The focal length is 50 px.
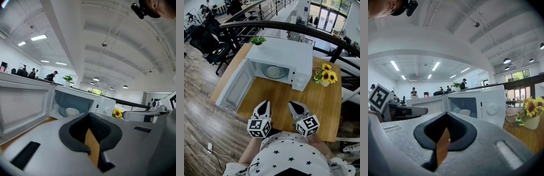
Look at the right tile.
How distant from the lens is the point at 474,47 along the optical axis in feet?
9.255

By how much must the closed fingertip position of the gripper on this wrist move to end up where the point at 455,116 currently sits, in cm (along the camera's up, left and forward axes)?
(0.0, -2.3, -1.8)

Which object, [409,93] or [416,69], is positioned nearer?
[416,69]

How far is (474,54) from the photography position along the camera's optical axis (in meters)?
2.597

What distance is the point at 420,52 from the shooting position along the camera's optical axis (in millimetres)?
1029

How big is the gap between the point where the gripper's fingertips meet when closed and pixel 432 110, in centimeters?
37.1

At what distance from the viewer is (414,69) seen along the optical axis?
3.266 metres

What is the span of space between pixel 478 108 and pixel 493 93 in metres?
0.121

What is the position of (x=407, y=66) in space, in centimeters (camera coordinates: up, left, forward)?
(156.5, 349.9, 260.7)

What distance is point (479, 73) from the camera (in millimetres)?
4724

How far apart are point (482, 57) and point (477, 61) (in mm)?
1185

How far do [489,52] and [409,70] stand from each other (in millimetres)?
6410

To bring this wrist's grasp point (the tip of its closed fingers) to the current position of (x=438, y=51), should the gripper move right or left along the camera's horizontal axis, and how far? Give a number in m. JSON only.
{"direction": "left", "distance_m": 0.470}

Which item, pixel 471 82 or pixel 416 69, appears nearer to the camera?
pixel 416 69

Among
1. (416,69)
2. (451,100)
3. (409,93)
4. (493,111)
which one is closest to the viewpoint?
(493,111)

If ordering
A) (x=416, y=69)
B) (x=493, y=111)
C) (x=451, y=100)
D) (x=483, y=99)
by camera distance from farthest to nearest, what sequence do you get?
1. (x=416, y=69)
2. (x=451, y=100)
3. (x=483, y=99)
4. (x=493, y=111)

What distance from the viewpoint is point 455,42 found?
70.29 inches

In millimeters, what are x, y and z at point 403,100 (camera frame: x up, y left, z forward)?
(-1311, 5027, 3459)

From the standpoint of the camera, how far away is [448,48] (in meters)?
1.515

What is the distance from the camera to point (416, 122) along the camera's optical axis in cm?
5.2

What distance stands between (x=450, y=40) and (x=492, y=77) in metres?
4.881

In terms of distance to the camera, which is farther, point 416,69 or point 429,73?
point 429,73

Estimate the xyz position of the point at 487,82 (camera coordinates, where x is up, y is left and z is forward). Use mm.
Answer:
(483, -2981, 4571)

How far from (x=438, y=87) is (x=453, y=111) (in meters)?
4.935

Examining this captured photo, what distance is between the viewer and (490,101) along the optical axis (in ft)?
0.625

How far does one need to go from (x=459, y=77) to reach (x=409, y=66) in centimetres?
471.3

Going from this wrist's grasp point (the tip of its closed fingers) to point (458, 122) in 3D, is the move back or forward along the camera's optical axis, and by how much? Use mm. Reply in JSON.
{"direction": "back", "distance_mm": 34}
